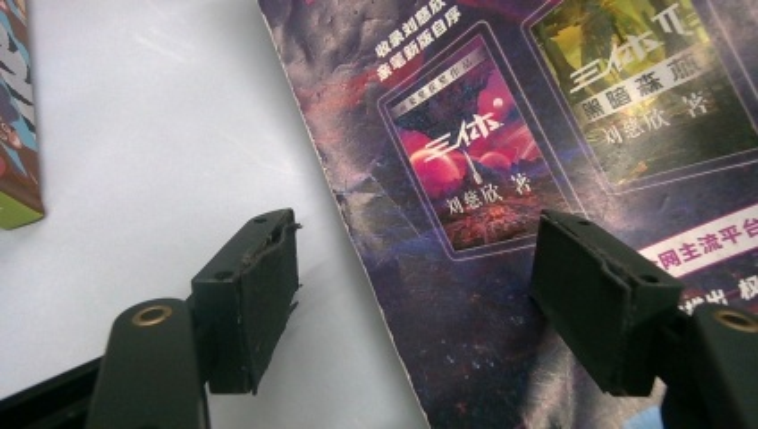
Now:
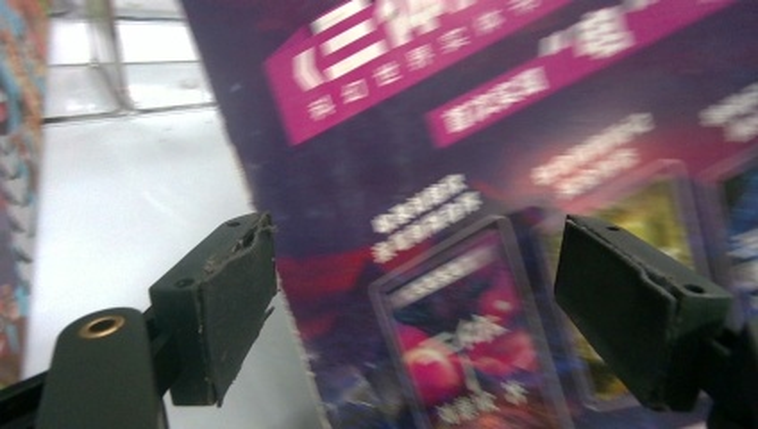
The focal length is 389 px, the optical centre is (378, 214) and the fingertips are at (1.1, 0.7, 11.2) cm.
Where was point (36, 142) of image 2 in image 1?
out of view
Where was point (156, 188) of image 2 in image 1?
[147, 31]
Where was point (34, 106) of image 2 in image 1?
out of view
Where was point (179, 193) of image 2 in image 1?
[174, 33]
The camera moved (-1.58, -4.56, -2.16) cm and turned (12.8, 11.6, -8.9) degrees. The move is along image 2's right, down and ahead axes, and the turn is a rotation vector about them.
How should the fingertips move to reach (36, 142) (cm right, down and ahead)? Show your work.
In image 1: out of view, so can't triangulate
Depth by eye ≈ 16.2 cm
Right of the camera ≈ -14.4 cm
Down from the camera ≈ -3.1 cm
From the fingertips = (right, down, depth) - fingertips = (-14.4, -3.1, 16.2) - (1.1, 0.7, 11.2) = (-15.5, -3.8, 5.0) cm
Between the fingers? no
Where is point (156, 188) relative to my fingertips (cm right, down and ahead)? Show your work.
In image 1: (147, 31)
Lens distortion: small
Corrected for the turn = (147, 31) rotated by (-12.8, -11.6, 8.9) degrees = (82, 70)
Shift in y = 70 - 188 = -118 px
Pixels from centre = 70 - 214 = -144 px
Depth = (focal length × move down - pixels from centre × move ahead) / shift = (389 × (-4.56) - (-144) × (-2.16)) / (-118) = (-1773.84 - 311.04) / (-118) = -2084.88 / (-118) = 17.7 cm
Right of the camera = (x - centre x) × depth / focal length = (156 - 378) × 17.7 / 389 = -10.1 cm
Down from the camera = (y - centre y) × depth / focal length = (188 - 214) × 17.7 / 389 = -1.2 cm
From the fingertips = (right, down, depth) - fingertips = (-10.1, -1.2, 17.7) - (1.1, 0.7, 11.2) = (-11.2, -1.9, 6.5) cm
Between the fingers? no
